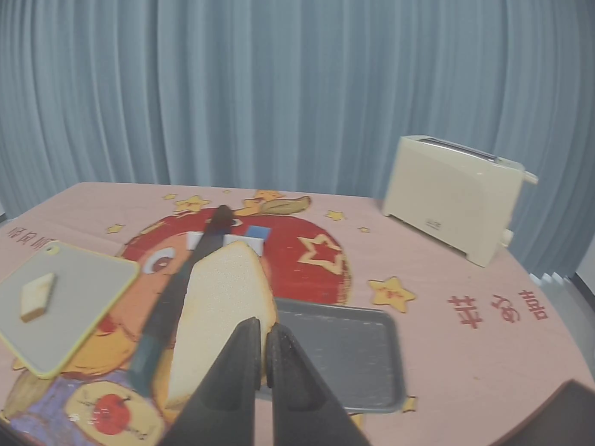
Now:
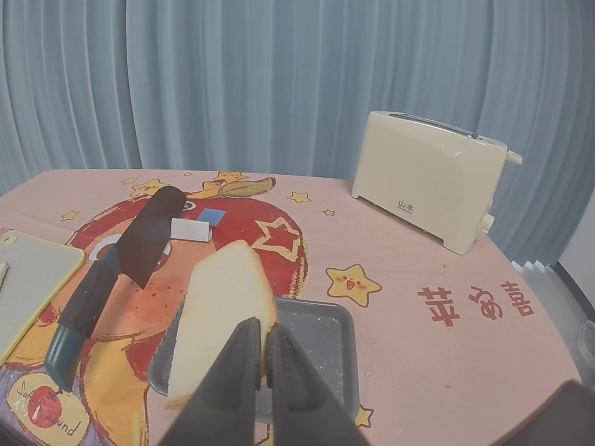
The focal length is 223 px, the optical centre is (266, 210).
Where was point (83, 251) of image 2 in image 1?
[137, 264]
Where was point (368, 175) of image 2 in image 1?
[399, 196]
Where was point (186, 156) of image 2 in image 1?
[213, 171]
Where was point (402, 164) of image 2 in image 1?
[430, 185]
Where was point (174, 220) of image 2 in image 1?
[227, 236]
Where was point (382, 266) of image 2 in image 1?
[415, 278]
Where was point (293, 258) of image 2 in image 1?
[338, 271]
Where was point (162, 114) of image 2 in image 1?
[191, 131]
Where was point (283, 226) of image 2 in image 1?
[324, 242]
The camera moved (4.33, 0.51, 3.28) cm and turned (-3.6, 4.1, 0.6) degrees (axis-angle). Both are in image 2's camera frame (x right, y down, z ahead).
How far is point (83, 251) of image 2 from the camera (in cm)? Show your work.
In image 1: (137, 264)
Lens distortion: too large to triangulate
Depth by eye: about 25.1 cm
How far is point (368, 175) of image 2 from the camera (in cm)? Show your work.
In image 1: (399, 196)
Lens distortion: too large to triangulate
Depth by eye: about 35.8 cm
